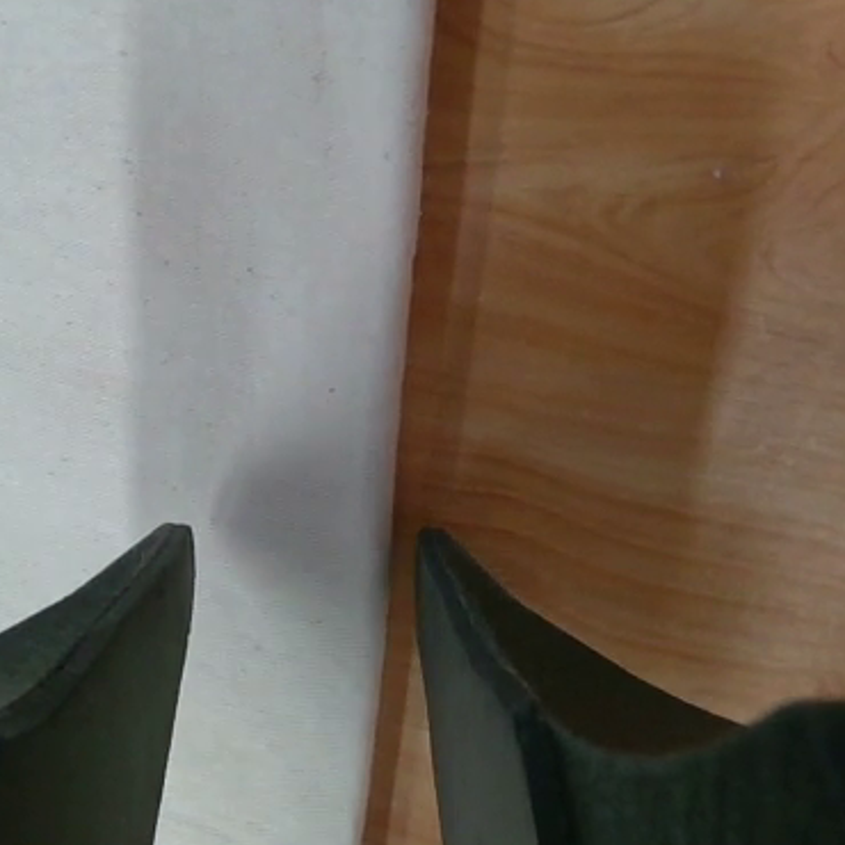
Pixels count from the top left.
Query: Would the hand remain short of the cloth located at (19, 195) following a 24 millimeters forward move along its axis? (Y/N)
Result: Y
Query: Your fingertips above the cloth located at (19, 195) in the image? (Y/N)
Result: N
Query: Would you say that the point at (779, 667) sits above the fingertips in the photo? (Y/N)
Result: N
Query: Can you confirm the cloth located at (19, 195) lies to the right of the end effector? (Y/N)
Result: N
